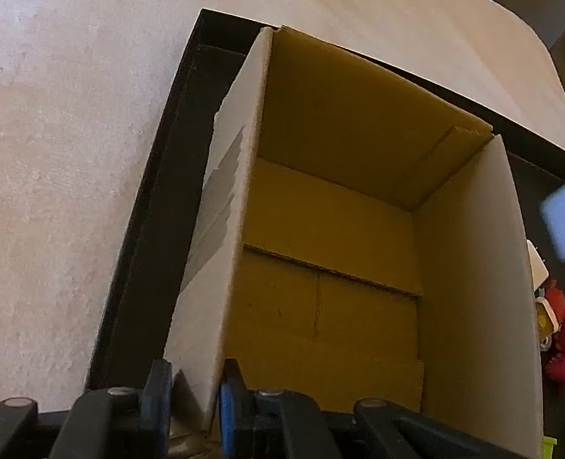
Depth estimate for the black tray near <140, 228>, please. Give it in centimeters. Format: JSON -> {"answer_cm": 25.1}
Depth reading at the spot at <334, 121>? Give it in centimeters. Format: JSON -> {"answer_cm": 25.9}
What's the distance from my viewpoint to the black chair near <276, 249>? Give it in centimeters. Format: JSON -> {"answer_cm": null}
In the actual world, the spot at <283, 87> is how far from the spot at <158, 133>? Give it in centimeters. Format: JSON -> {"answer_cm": 7.9}
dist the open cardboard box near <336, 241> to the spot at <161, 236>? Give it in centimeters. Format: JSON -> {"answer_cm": 10.0}
